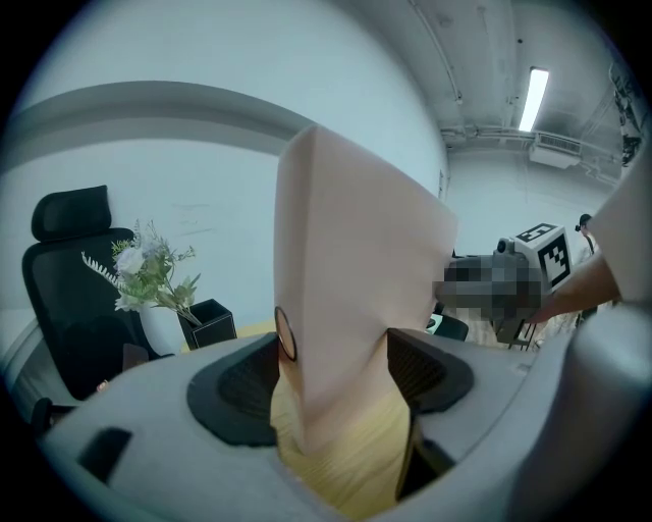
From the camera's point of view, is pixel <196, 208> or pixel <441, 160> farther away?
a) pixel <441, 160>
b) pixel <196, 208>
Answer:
a)
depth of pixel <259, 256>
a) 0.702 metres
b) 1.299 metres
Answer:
a)
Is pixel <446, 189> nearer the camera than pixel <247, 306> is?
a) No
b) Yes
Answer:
a)
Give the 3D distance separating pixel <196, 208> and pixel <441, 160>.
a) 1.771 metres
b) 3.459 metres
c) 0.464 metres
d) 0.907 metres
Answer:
b)
